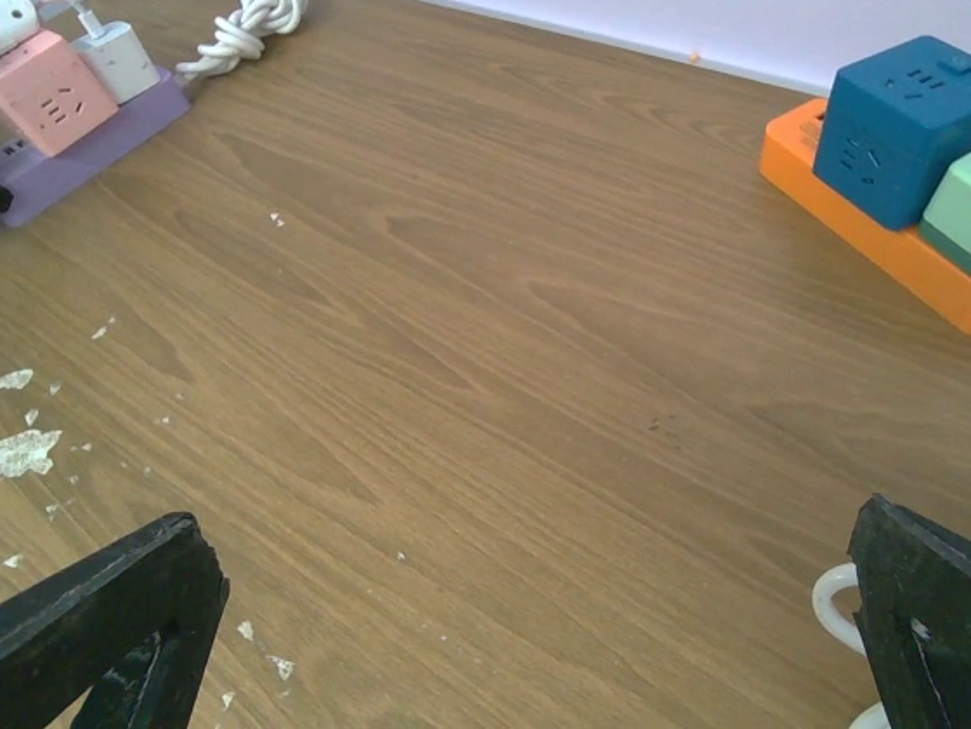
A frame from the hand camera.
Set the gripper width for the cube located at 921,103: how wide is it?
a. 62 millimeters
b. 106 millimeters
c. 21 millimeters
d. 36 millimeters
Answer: a
